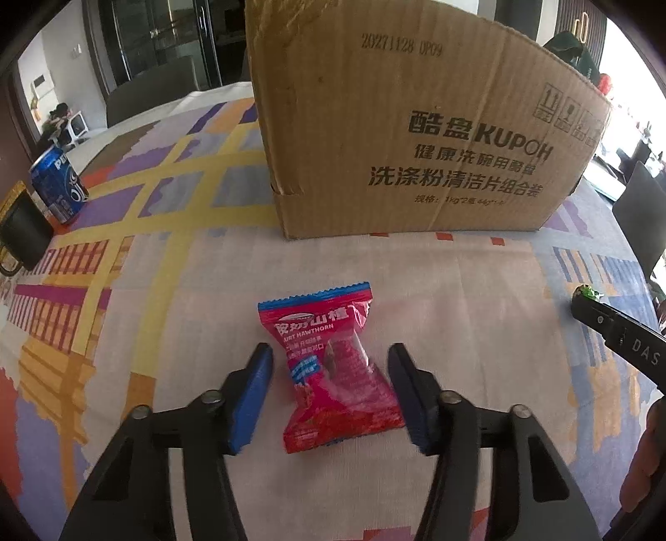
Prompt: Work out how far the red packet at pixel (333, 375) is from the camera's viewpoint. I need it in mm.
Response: Approximately 102 mm.

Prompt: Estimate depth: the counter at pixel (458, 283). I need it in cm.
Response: Approximately 15.1 cm.

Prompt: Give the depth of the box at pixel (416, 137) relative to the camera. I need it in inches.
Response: Approximately 4.0 in.

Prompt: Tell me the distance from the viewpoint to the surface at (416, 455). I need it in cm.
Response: Approximately 10.1 cm.

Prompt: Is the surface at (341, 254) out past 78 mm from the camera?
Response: Yes.

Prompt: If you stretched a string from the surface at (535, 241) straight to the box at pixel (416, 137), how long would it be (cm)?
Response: Approximately 16.3 cm.

